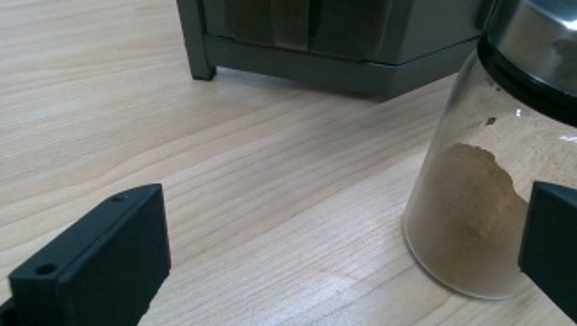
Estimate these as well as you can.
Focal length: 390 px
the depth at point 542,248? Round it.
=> Roughly 0.08 m from the viewpoint.
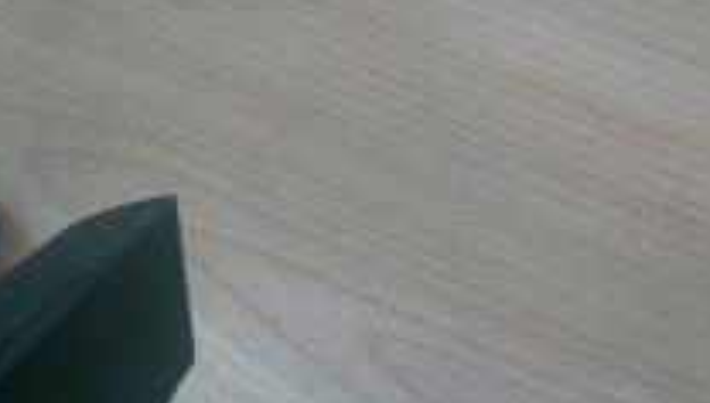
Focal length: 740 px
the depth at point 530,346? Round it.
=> Roughly 0.13 m from the viewpoint.
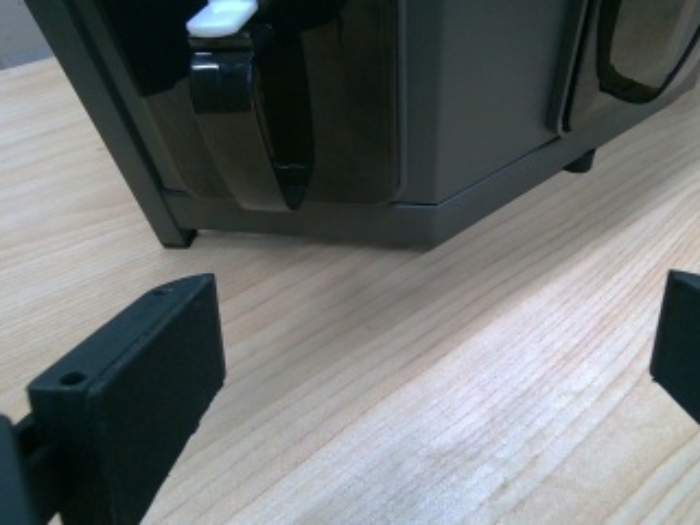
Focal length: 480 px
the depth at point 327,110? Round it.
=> Roughly 0.13 m from the viewpoint.
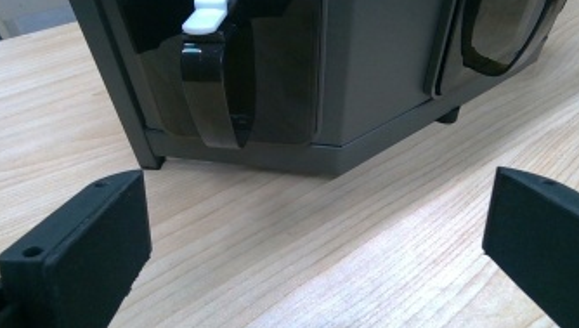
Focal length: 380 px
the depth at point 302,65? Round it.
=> Roughly 0.14 m from the viewpoint.
